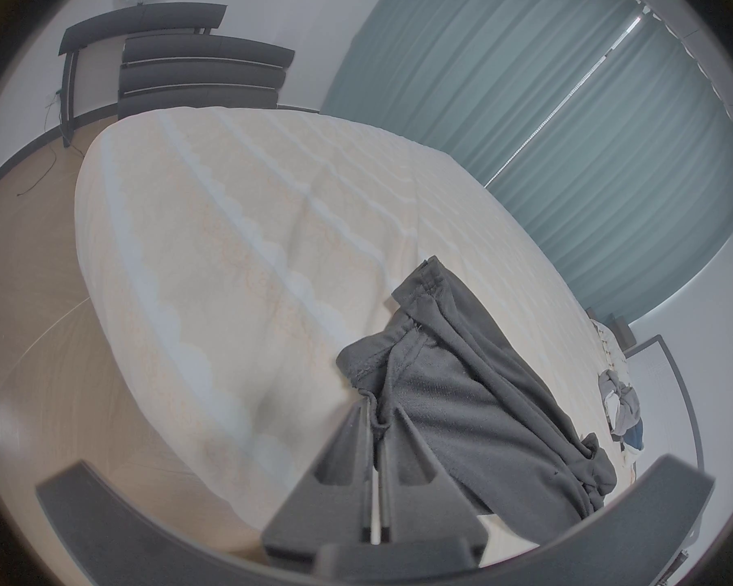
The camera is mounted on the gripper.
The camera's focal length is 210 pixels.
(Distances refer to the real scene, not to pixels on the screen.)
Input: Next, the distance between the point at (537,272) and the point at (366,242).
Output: 65.6 centimetres
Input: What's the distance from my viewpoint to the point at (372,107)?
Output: 142.6 centimetres
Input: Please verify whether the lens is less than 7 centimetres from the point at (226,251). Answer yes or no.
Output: No
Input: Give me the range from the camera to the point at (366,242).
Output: 19.7 centimetres
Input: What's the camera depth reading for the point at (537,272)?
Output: 55.5 centimetres
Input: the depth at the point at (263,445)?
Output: 8.0 centimetres
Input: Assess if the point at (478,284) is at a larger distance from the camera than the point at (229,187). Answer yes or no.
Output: Yes
